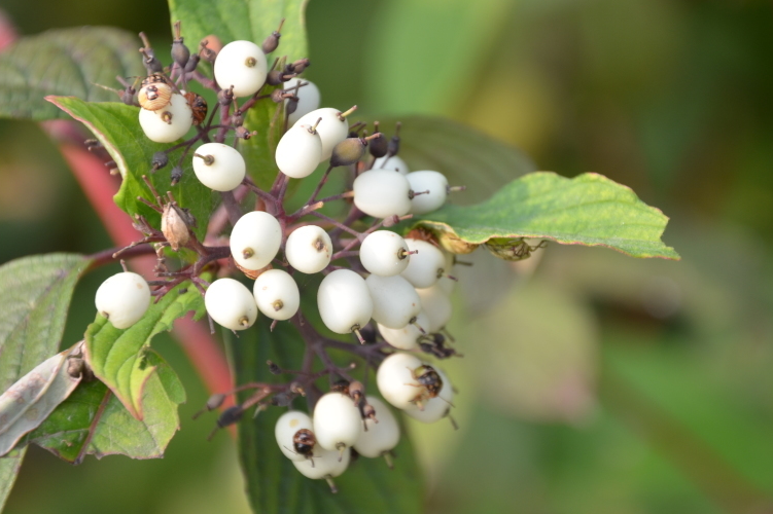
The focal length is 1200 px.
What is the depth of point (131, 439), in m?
0.14
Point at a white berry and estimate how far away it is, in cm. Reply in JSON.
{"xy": [344, 301], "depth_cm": 14.3}
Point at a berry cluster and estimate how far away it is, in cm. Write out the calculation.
Pixel: (297, 248)
Opposite edges: (177, 24), (398, 437)
Span in the image = √((398 - 177)² + (437 - 24)²) = 468 px
Actual span ≈ 5.9 cm
Depth = focal length · actual span / span in the image = 1200 · 5.9 / 468 = 15.1 cm
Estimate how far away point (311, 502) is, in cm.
17.5
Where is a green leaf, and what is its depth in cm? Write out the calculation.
Pixel: (555, 216)
Opposite edges: (424, 216), (666, 218)
Span in the image = √((666 - 424)² + (218 - 216)²) = 242 px
Actual span ≈ 2.9 cm
Depth = focal length · actual span / span in the image = 1200 · 2.9 / 242 = 14.4 cm
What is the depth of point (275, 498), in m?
0.17
